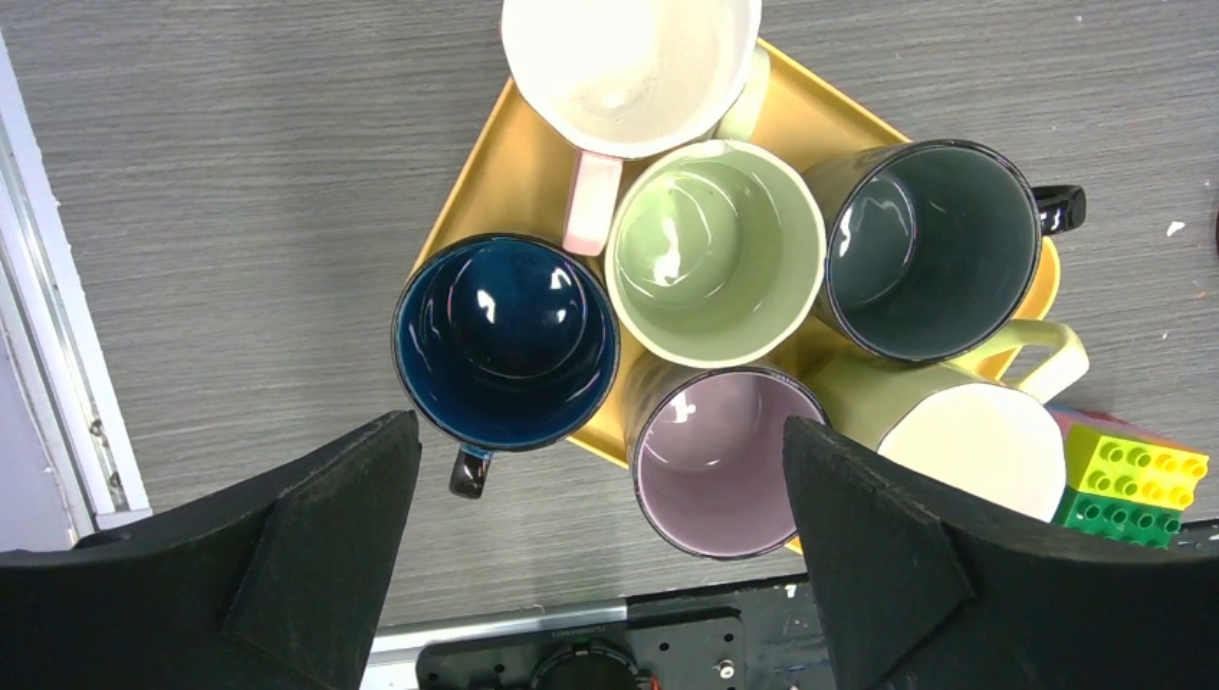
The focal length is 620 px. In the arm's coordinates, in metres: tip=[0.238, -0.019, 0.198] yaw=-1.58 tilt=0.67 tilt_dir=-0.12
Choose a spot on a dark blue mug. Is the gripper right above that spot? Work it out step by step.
Dark blue mug: pixel (505, 327)
Going straight down, the gripper lands at: (575, 314)
Offset right in the image ≈ -0.036 m
Offset up in the image ≈ -0.007 m
Image right, in the arm's axes = (cos(yaw), sin(yaw)) = (cos(-1.58), sin(-1.58)) = (-0.009, -1.000)
Image up, in the arm's axes = (-sin(yaw), cos(yaw)) = (1.000, -0.009)
Move = offset right × image right + offset up × image up = -0.036 × (-0.009, -1.000) + (-0.007) × (1.000, -0.009) = (-0.007, 0.036) m
Goal = tip + move = (0.238, -0.019) + (-0.007, 0.036) = (0.231, 0.017) m
Length of the move = √((-0.007)² + 0.036²) = 0.037 m
Lined up (within 0.02 m)? 0.037 ≥ 0.02, so no
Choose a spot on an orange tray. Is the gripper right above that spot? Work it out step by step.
Orange tray: pixel (814, 125)
Going straight down, the gripper lands at: (575, 314)
Offset right in the image ≈ 0.124 m
Offset up in the image ≈ 0.094 m
Image right, in the arm's axes = (cos(yaw), sin(yaw)) = (cos(-1.58), sin(-1.58)) = (-0.009, -1.000)
Image up, in the arm's axes = (-sin(yaw), cos(yaw)) = (1.000, -0.009)
Move = offset right × image right + offset up × image up = 0.124 × (-0.009, -1.000) + 0.094 × (1.000, -0.009) = (0.093, -0.125) m
Goal = tip + move = (0.238, -0.019) + (0.093, -0.125) = (0.331, -0.144) m
Length of the move = √(0.093² + (-0.125)²) = 0.156 m
Lined up (within 0.02 m)? 0.156 ≥ 0.02, so no
